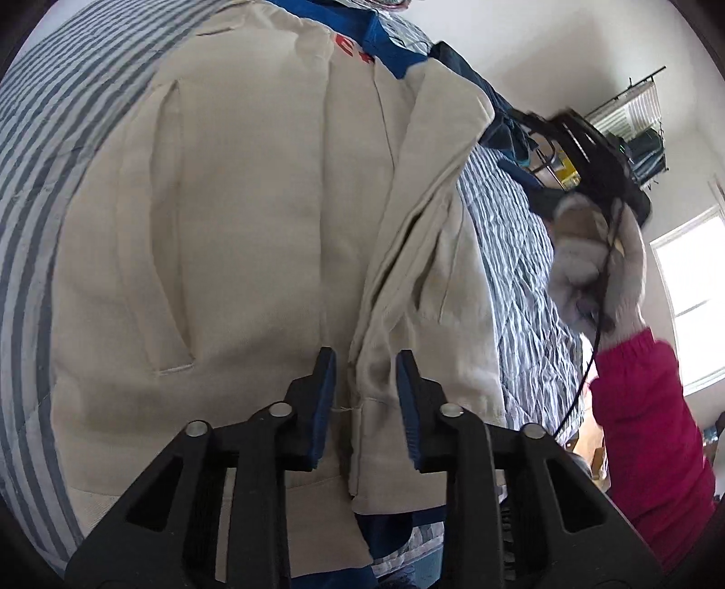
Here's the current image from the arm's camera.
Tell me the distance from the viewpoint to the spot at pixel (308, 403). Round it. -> 9 centimetres
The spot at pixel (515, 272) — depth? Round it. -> 34 centimetres
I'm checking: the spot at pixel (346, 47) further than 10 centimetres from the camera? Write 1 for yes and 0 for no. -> 1
